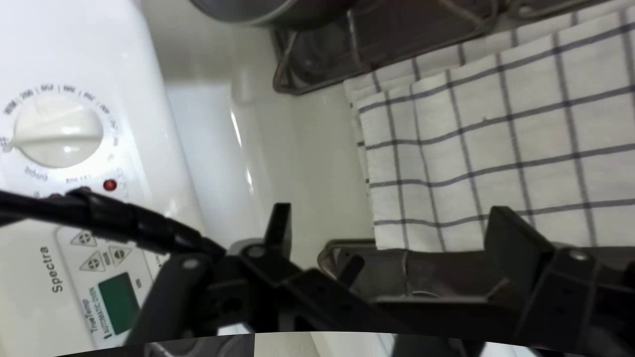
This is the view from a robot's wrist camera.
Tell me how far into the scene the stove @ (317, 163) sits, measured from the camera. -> Approximately 40.2 cm.
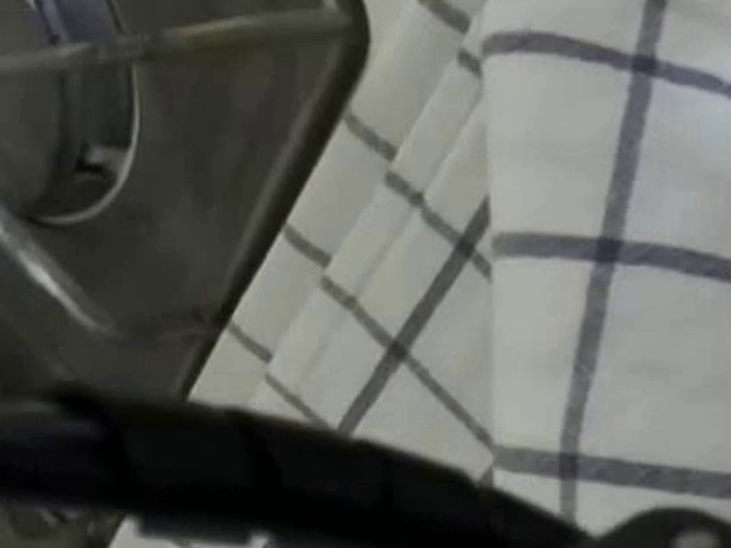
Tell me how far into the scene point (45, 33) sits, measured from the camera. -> Approximately 37.5 cm.
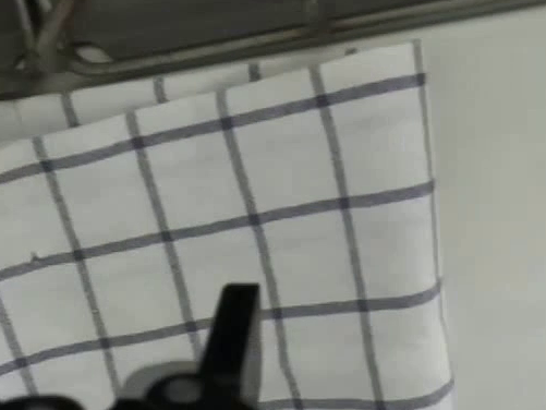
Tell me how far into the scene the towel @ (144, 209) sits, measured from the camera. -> Approximately 32.5 cm.
